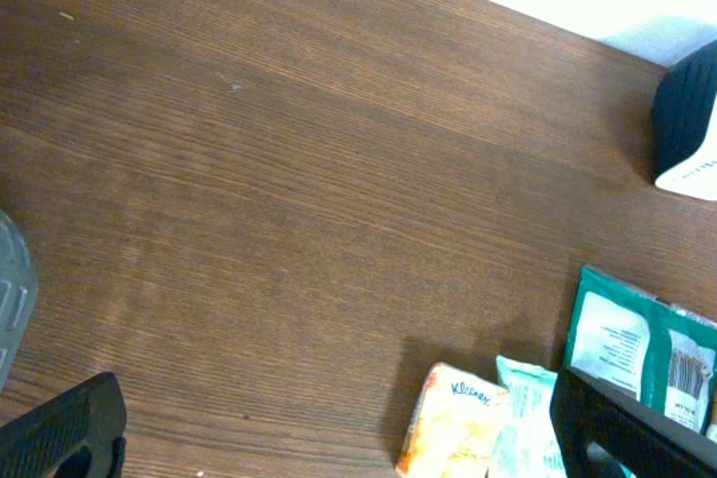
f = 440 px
Q: How far must the end effector move forward until its tips are level with the light green packet @ (642, 345)? (in centimeters) Number only.
A: 20.1
Q: Relative to my fingertips, how far to the side is the barcode @ (688, 367)? (in centimeters) Number only. Positive means right.
A: 27.8
Q: What's the left-right separation from the fingertips to the light green packet @ (642, 345)? (in centimeters) Number only. Count right as positive.
A: 24.1
Q: Along the gripper's pointing direction, how far is the fingertip plane from the barcode @ (688, 367)? (in centimeters) Number only.
A: 19.3
